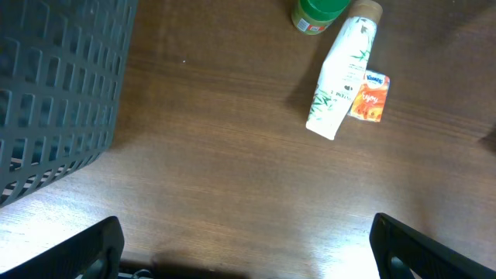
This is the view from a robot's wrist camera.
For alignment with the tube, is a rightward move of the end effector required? Yes
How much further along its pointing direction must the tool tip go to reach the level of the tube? 31.9 centimetres
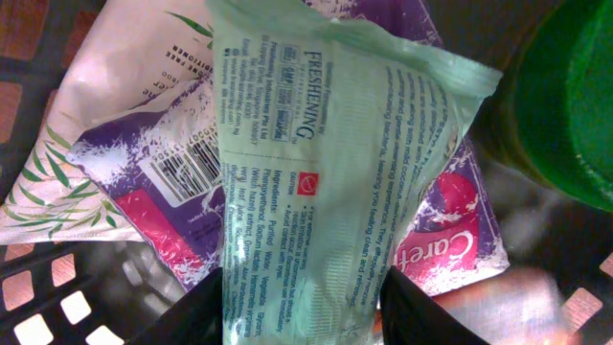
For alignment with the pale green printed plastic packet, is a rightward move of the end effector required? Yes
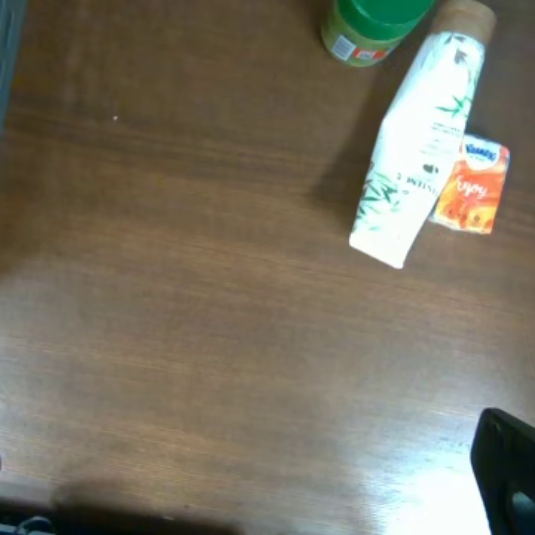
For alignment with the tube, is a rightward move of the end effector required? Yes
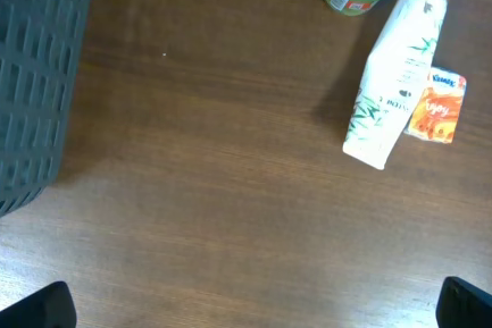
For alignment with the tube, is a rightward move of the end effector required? Yes
